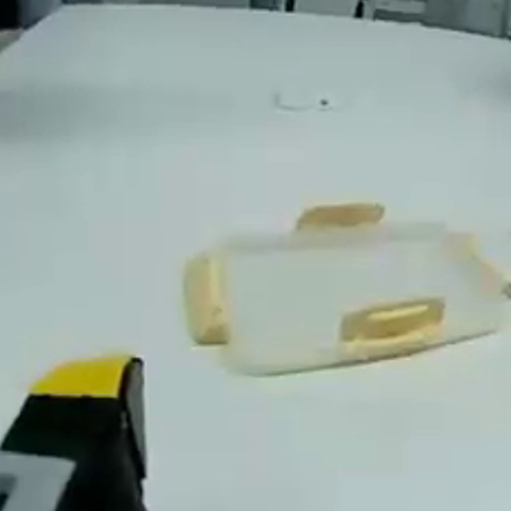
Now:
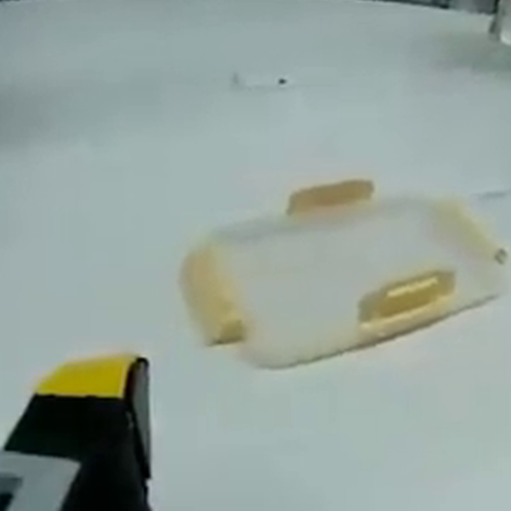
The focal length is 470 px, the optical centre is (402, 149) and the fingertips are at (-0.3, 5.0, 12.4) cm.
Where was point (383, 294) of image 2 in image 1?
[367, 315]
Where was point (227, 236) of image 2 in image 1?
[233, 246]
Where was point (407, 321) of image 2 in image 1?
[395, 345]
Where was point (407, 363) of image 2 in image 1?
[396, 387]
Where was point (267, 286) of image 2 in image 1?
[256, 295]
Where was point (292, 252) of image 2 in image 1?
[290, 266]
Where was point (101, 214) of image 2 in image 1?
[119, 215]
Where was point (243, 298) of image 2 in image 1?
[231, 305]
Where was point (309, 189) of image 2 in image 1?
[320, 208]
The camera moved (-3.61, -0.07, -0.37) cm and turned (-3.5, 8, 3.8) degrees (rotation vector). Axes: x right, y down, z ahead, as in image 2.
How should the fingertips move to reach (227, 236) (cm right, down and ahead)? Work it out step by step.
In image 1: (233, 246)
Lens distortion: significant, but it mostly cancels in the depth
With the camera's turn undone = (233, 246) rotated by (3.5, -8, -3.8) degrees = (163, 235)
Disparity in x = 163 − 227 = -64 px
Pixels from centre = 163 − 402 = -239 px
Depth = (focal length × move right − pixels from centre × move ahead) / disparity = (470 × (-3.61) − (-239) × (-0.37)) / (-64) = (-1696.7 − 88.43) / (-64) = -1785.13 / (-64) = 27.9 cm
Right of the camera ≈ -11.1 cm
Down from the camera ≈ 5.5 cm
Offset = (right, down, depth) − fingertips = (-11.1, 5.5, 27.9) − (-0.3, 5.0, 12.4) = (-10.8, 0.5, 15.5) cm
If I closed now, would that point be between the fingertips? no
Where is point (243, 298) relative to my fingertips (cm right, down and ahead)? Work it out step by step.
In image 1: (231, 305)
Lens distortion: significant, but it mostly cancels in the depth
With the camera's turn undone = (231, 305) rotated by (3.5, -8, -3.8) degrees = (167, 296)
Disparity in x = 167 − 243 = -76 px
Pixels from centre = 167 − 402 = -235 px
Depth = (focal length × move right − pixels from centre × move ahead) / disparity = (470 × (-3.61) − (-235) × (-0.37)) / (-76) = (-1696.7 − 86.95) / (-76) = -1783.65 / (-76) = 23.5 cm
Right of the camera ≈ -8.6 cm
Down from the camera ≈ 8.1 cm
Offset = (right, down, depth) − fingertips = (-8.6, 8.1, 23.5) − (-0.3, 5.0, 12.4) = (-8.3, 3.1, 11.1) cm
If I closed now, would that point be between the fingertips? no
